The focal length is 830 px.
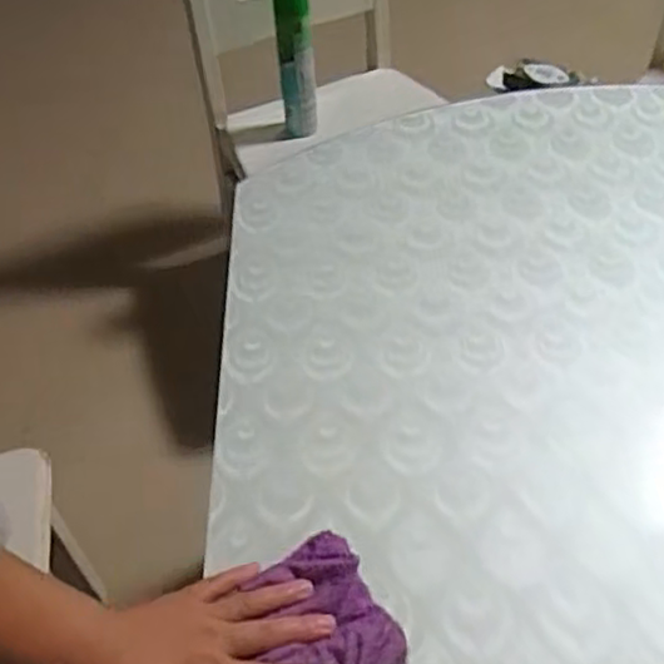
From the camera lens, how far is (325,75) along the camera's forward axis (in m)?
1.67

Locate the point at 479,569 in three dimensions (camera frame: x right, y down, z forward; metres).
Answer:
(0.107, 0.171, 0.616)

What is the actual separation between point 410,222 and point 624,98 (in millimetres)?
327

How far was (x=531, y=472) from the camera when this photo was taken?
2.175 feet

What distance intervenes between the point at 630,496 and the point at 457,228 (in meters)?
0.32

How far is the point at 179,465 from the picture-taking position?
4.586 feet

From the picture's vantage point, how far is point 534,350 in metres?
0.75

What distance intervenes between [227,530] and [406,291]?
28.8 centimetres

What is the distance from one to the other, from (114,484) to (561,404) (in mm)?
881

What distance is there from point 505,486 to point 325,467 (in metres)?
0.14

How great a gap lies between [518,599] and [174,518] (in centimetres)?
85.1

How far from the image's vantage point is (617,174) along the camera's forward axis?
35.42 inches

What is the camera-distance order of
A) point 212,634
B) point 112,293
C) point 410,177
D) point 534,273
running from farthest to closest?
point 112,293 > point 410,177 > point 534,273 > point 212,634

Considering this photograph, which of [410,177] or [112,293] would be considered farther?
[112,293]

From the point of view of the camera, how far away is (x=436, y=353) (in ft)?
2.44

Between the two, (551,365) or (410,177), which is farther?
(410,177)

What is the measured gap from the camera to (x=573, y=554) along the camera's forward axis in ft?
2.03

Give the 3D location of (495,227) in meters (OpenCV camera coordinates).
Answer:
(0.169, -0.109, 0.848)

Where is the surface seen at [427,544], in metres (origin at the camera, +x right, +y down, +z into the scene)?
(0.071, 0.157, 0.630)

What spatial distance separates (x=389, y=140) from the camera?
3.043ft

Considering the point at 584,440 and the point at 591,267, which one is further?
the point at 591,267

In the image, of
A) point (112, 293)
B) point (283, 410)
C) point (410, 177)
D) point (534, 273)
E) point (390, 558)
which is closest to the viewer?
point (390, 558)

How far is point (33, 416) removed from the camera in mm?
1408
